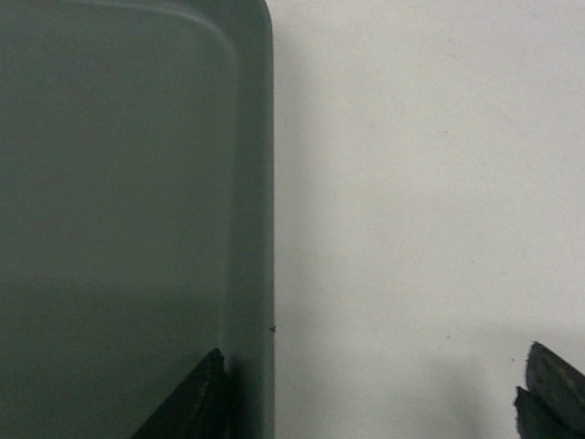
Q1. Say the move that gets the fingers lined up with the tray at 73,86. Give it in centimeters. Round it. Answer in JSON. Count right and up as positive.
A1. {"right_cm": -7, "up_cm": 4}

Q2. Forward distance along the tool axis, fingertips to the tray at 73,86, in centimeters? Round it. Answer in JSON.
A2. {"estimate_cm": 6}

